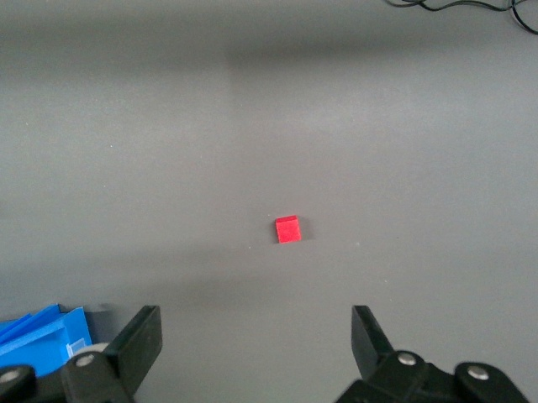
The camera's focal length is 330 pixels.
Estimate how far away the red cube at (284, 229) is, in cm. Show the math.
Real size ~ 3.9 cm
Edge pixels: (276, 231), (299, 227)
Apparent size = sqrt((299 - 276)**2 + (231 - 227)**2) = 23 px
Distance from the camera = focal length * real size / apparent size = 330 * 3.9 / 23 = 56.0 cm
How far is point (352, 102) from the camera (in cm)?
53.4
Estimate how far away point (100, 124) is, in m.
0.547
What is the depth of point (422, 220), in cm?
56.3
